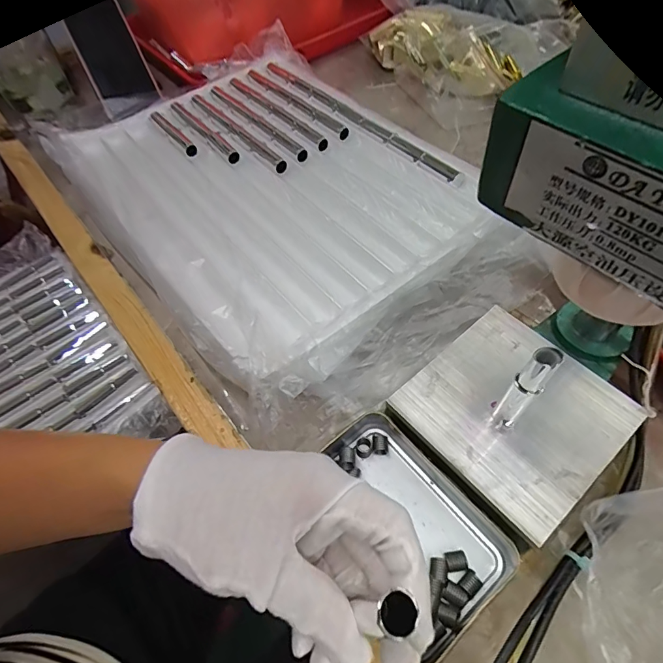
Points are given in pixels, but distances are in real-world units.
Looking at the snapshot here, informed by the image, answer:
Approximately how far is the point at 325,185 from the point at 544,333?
265 mm

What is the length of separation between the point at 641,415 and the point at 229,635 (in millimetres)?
444

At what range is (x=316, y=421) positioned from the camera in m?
0.319

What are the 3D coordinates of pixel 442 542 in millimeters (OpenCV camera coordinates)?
(74, 141, 284)

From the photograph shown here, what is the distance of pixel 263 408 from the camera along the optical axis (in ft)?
0.956

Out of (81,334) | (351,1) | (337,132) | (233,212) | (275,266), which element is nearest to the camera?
(275,266)

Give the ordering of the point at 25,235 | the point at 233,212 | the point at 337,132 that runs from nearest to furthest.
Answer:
1. the point at 233,212
2. the point at 337,132
3. the point at 25,235

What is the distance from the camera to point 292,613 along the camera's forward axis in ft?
0.559

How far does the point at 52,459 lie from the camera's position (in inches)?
9.14

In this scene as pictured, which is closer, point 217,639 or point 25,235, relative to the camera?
point 217,639

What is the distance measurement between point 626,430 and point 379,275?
0.684ft

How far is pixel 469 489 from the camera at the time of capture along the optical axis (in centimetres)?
26.5

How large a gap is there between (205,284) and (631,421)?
338 mm

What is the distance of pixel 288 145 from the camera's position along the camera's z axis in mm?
485

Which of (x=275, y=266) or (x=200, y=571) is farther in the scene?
(x=275, y=266)

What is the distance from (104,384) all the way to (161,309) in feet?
0.646

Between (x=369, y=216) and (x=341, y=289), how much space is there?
0.340 ft

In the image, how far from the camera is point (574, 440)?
273mm

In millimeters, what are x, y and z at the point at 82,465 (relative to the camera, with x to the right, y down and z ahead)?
(-129, 70, 222)

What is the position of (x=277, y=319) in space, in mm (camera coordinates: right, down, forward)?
(-44, -10, 343)

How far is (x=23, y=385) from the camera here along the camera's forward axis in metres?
0.525

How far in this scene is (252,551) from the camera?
6.68 inches

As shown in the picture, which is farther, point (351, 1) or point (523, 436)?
point (351, 1)
